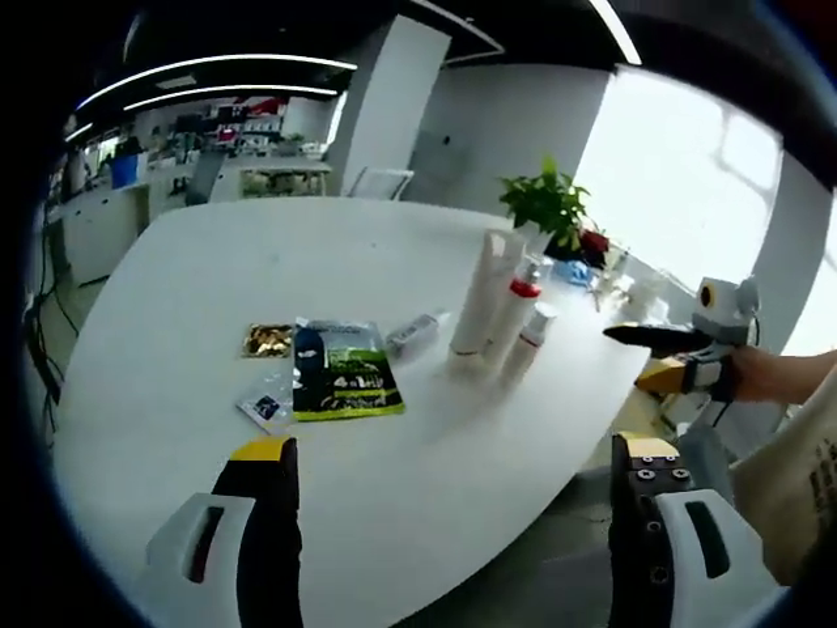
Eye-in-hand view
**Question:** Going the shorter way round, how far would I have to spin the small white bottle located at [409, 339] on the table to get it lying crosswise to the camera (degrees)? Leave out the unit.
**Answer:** 56

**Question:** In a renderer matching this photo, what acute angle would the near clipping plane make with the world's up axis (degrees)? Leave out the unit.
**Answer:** 32

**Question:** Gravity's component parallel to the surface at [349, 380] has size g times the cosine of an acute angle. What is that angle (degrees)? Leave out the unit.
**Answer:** 89

